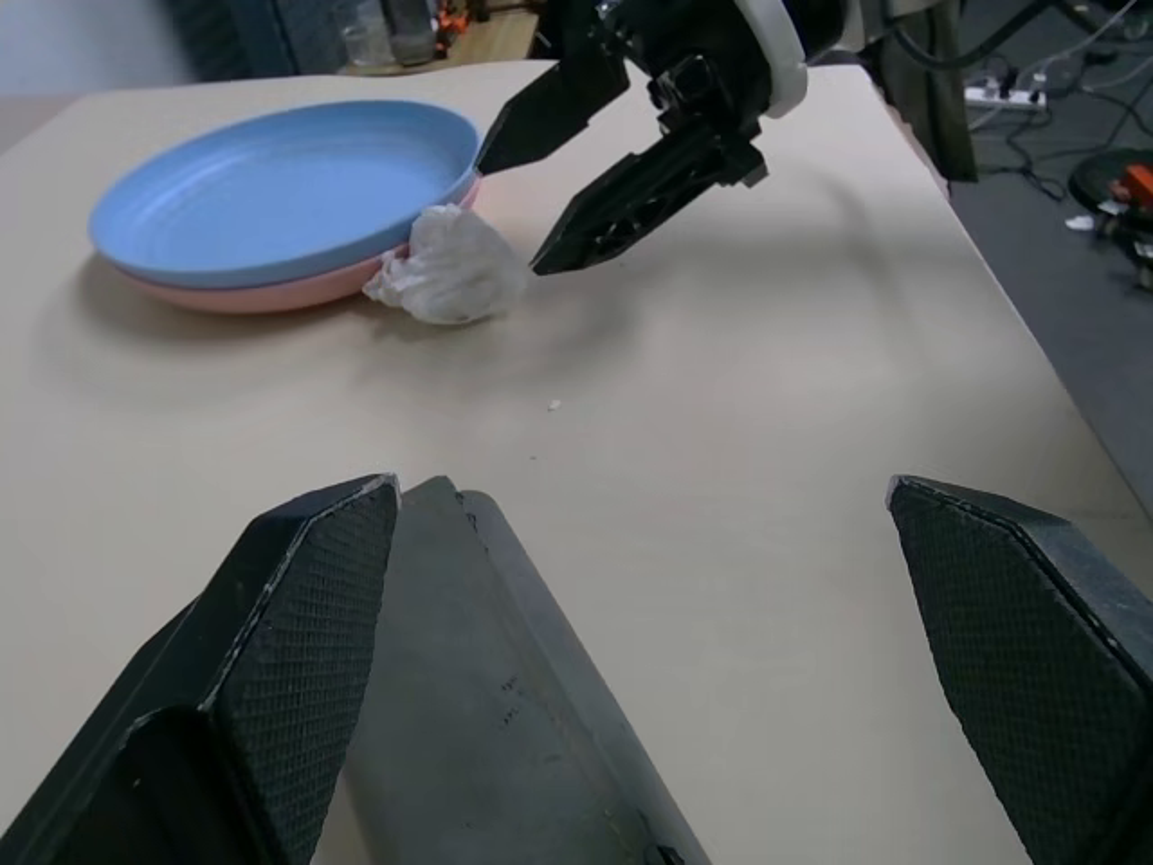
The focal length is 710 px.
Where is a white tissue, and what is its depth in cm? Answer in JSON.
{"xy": [462, 274], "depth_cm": 30.1}
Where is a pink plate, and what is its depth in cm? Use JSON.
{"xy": [330, 287], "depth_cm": 31.1}
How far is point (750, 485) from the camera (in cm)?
23.6
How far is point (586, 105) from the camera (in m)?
0.293
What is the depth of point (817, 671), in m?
0.189
